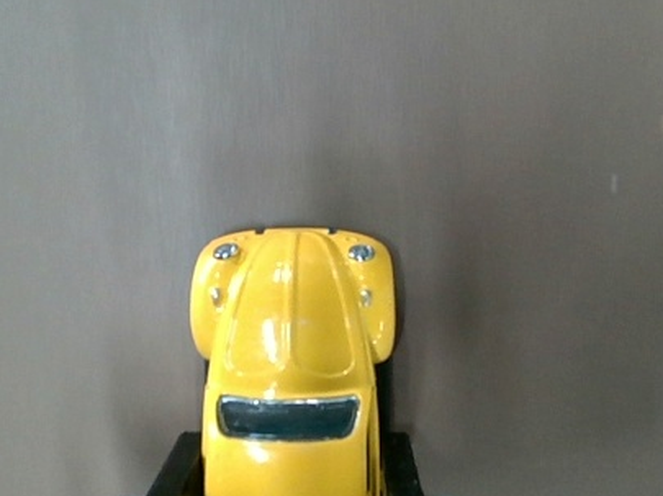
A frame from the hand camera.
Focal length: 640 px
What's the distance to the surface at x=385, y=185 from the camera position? 0.158 m.
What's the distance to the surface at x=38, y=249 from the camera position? 0.162 m.
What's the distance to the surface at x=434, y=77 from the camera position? 0.155 m.
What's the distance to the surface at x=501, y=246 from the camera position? 0.159 m.
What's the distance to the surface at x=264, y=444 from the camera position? 0.130 m.
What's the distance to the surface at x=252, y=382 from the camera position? 0.132 m.
